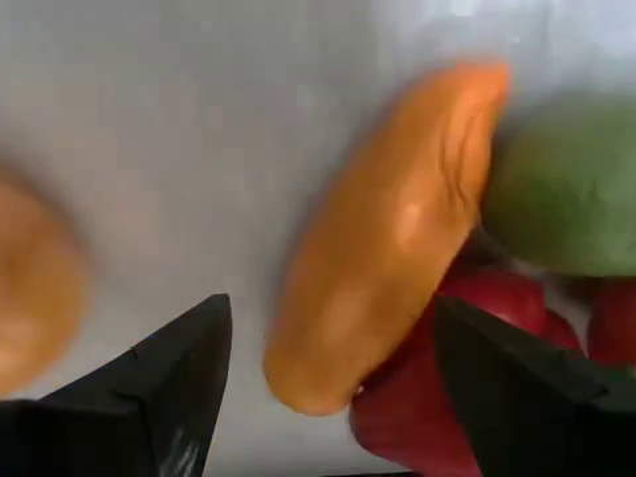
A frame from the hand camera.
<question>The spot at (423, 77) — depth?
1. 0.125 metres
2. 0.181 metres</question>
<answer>1</answer>
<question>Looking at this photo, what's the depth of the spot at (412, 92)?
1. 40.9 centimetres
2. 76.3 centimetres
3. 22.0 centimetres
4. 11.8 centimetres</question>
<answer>4</answer>
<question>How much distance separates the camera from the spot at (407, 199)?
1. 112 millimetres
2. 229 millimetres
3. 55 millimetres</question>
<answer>1</answer>
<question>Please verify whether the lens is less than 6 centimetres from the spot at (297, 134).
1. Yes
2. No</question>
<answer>2</answer>
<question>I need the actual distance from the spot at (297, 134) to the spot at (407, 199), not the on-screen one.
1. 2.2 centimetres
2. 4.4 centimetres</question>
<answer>2</answer>
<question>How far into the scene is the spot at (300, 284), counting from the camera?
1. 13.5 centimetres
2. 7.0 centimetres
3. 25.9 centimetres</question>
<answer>1</answer>
